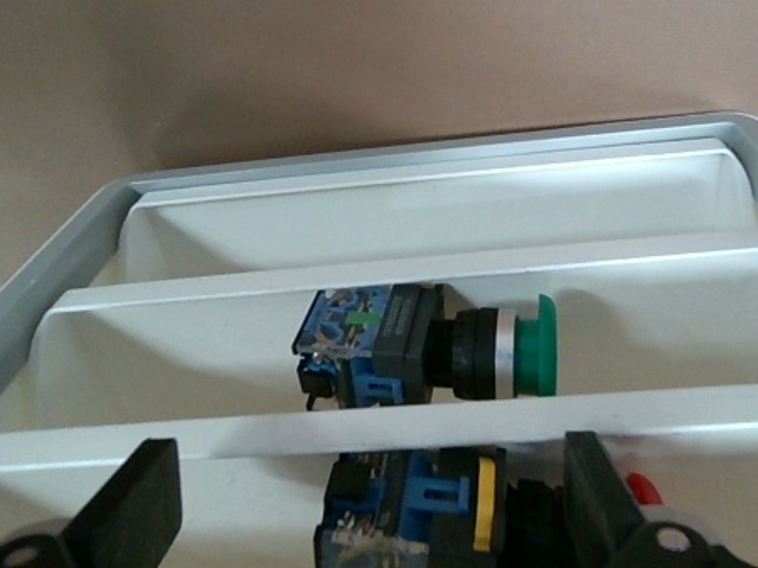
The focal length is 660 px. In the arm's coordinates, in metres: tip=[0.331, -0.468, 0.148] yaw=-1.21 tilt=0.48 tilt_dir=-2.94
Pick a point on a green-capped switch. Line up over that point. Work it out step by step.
Green-capped switch: pixel (445, 349)
Where the gripper would land: (375, 449)
Gap right in the image ≈ 0.016 m
Gap up in the image ≈ -0.005 m (measured in the arm's xy plane; from this camera angle, the point appears above the landing spot)
Image right, in the arm's axes = (cos(yaw), sin(yaw)) = (cos(-1.21), sin(-1.21)) = (0.353, -0.936)
Image up, in the arm's axes = (-sin(yaw), cos(yaw)) = (0.936, 0.353)
Move = gap right × image right + gap up × image up = 0.016 × (0.353, -0.936) + (-0.005) × (0.936, 0.353) = (0.001, -0.017) m
Goal = tip + move = (0.331, -0.468) + (0.001, -0.017) = (0.332, -0.485) m
Length of the move = √(0.001² + (-0.017)²) = 0.017 m
Lined up to begin with (within 0.02 m)? 0.017 < 0.02, so yes
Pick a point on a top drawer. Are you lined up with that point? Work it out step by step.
Top drawer: pixel (76, 445)
Where the gripper would land: (375, 449)
Gap right in the image ≈ -0.078 m
Gap up in the image ≈ -0.003 m
Image right, in the arm's axes = (cos(yaw), sin(yaw)) = (cos(-1.21), sin(-1.21)) = (0.353, -0.936)
Image up, in the arm's axes = (-sin(yaw), cos(yaw)) = (0.936, 0.353)
Move = gap right × image right + gap up × image up = -0.078 × (0.353, -0.936) + (-0.003) × (0.936, 0.353) = (-0.030, 0.072) m
Goal = tip + move = (0.331, -0.468) + (-0.030, 0.072) = (0.301, -0.396) m
Length of the move = √((-0.030)² + 0.072²) = 0.078 m
Lined up (within 0.02 m)? 0.078 ≥ 0.02, so no
